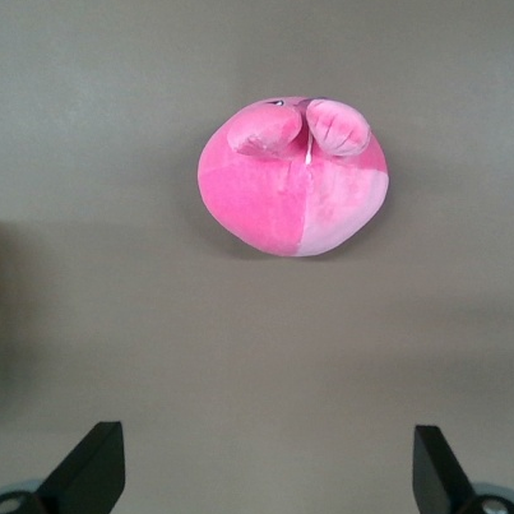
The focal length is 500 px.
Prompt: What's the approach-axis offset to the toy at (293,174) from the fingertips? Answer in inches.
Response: 10.8 inches

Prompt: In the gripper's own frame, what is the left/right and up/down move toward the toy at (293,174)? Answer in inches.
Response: right by 0.1 inches / up by 4.0 inches

